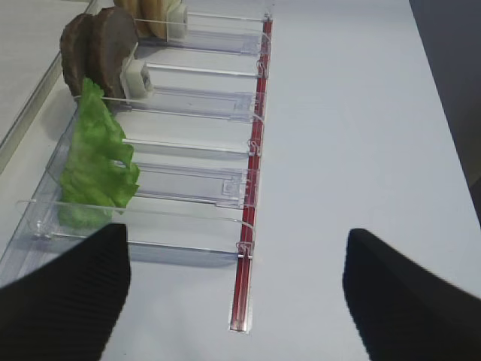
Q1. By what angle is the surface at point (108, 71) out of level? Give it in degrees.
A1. 90°

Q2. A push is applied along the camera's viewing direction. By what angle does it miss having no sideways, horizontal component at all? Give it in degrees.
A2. 34°

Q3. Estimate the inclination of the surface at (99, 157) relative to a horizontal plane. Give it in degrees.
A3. 63°

